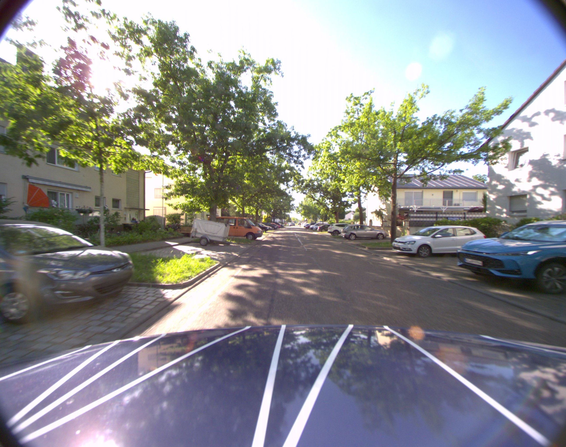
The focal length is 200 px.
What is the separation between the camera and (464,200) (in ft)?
86.9

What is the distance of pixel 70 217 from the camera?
391 inches

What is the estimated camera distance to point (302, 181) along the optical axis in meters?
29.8

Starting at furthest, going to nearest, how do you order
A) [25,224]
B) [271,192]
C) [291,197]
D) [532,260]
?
1. [291,197]
2. [271,192]
3. [25,224]
4. [532,260]

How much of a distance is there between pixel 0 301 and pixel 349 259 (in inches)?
385

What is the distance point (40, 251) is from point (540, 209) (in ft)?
65.2

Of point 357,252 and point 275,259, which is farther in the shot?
point 357,252

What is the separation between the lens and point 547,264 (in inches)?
173

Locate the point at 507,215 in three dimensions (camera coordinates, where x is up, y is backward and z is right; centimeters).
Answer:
(61, -1246, 1402)

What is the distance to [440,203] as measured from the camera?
26.5 meters

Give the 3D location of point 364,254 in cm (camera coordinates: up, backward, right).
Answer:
(-165, -1140, 462)

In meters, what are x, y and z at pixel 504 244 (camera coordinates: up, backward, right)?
(-0.54, -5.73, 6.37)

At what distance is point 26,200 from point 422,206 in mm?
30812

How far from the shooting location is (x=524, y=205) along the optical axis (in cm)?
1166

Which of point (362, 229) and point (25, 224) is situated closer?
point (25, 224)

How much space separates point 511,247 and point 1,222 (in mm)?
18265

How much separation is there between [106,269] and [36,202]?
39.6ft

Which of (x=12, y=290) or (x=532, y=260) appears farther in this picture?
(x=532, y=260)

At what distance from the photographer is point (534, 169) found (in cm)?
1108

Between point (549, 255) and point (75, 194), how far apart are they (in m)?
21.5

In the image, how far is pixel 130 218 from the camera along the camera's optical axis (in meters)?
17.7

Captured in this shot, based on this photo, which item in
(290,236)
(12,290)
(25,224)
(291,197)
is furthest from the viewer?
(291,197)

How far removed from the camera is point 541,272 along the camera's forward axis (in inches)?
175
